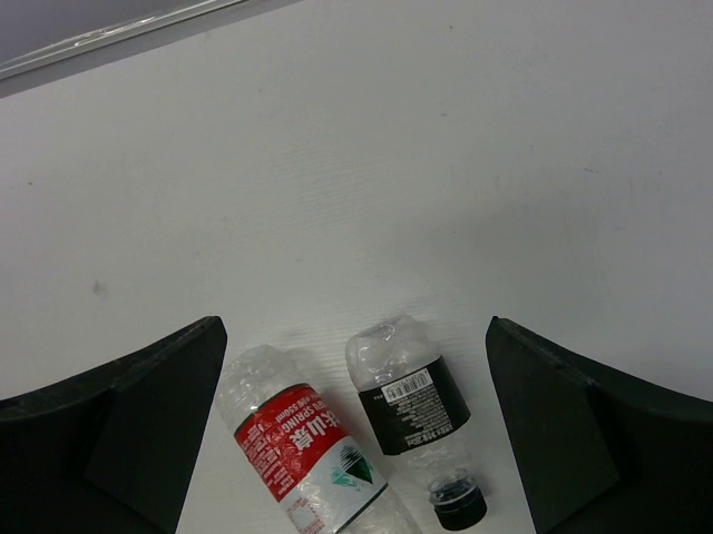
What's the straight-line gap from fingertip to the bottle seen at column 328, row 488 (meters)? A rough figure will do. 0.16
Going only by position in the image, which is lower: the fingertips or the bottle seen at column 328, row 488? the bottle seen at column 328, row 488
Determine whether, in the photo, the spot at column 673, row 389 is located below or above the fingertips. below
